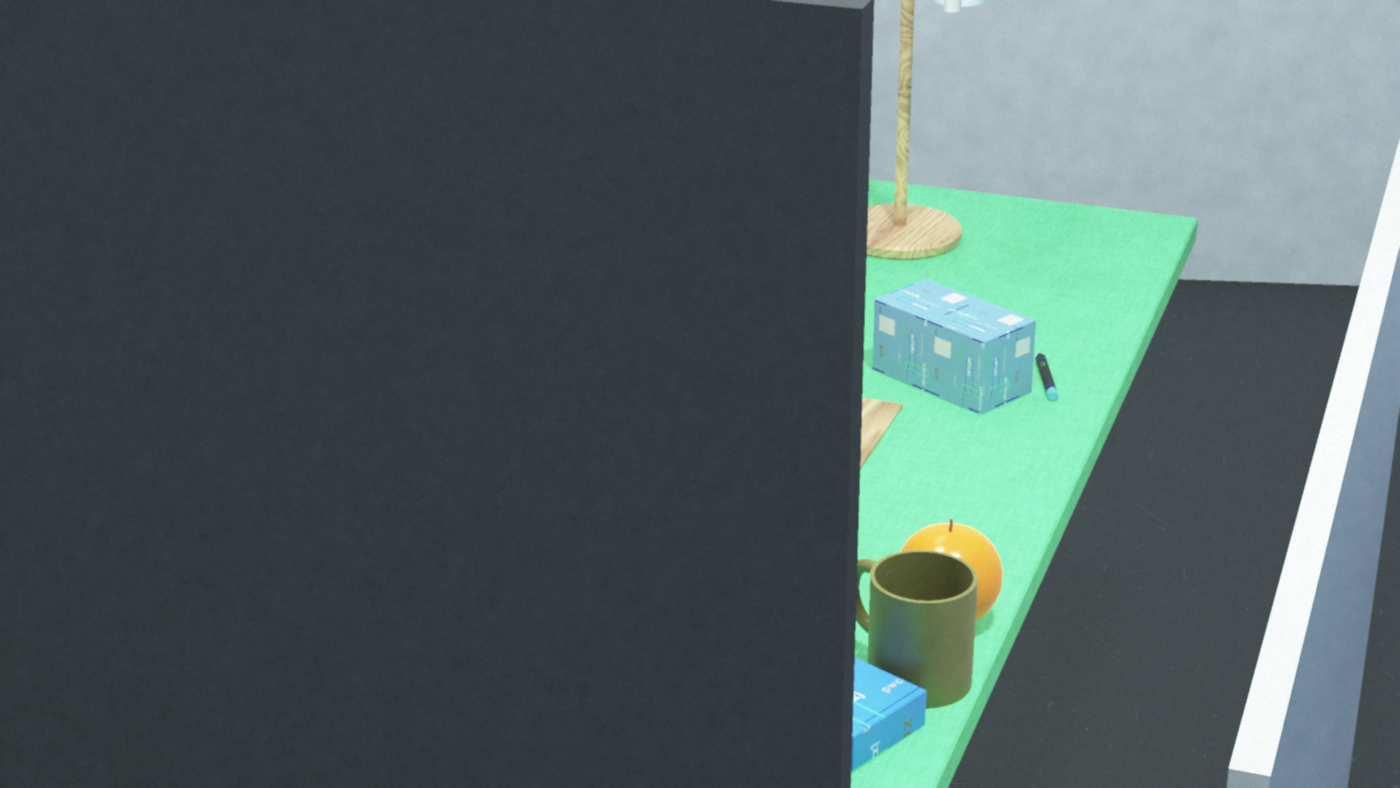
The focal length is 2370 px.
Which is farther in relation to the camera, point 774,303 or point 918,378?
point 918,378

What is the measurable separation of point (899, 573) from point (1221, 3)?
2.558 metres

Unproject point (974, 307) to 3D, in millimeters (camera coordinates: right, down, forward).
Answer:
(237, -75, 2048)

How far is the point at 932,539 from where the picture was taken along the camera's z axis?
167.4cm

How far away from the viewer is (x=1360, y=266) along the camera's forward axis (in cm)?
413.1

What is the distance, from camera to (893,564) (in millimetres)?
1628

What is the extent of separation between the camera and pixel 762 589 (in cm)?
119.0

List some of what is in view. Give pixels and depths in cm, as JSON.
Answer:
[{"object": "box", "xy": [953, 346], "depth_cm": 201.2}]

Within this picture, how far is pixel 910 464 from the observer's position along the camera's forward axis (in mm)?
1931

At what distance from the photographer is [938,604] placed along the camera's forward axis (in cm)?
156.8

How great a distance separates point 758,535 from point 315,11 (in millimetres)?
334

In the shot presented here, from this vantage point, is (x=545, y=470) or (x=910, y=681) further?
(x=910, y=681)

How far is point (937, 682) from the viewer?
1.595 meters

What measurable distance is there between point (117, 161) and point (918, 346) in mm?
963

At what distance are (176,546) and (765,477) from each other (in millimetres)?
356

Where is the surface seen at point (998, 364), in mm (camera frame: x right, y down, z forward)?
(253, -25, 2007)

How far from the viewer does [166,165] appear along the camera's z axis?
1208 millimetres

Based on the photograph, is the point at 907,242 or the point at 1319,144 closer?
the point at 907,242
